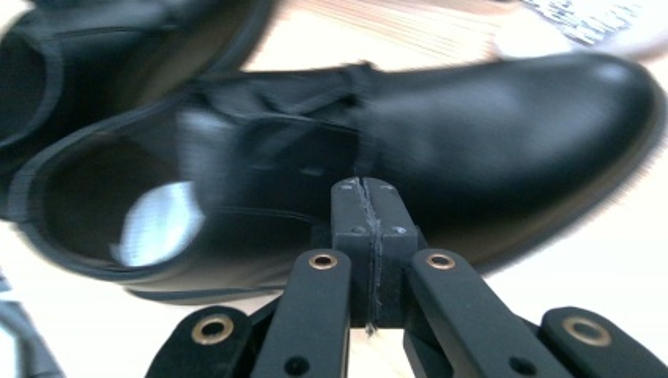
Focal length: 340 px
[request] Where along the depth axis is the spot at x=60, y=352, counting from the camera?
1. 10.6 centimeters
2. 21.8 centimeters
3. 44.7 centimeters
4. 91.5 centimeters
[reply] 2.
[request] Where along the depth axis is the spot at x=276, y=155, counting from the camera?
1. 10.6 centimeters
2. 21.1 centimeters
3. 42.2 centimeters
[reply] 1.
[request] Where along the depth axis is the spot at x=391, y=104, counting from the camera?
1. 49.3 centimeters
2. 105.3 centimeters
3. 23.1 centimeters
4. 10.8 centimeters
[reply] 4.
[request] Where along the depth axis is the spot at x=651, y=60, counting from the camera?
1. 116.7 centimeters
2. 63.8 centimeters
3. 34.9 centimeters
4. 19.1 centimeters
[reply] 4.
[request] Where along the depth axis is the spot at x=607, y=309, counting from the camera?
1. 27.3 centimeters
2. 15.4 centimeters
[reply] 2.
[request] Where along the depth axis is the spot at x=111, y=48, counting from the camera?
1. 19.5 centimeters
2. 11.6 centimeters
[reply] 1.
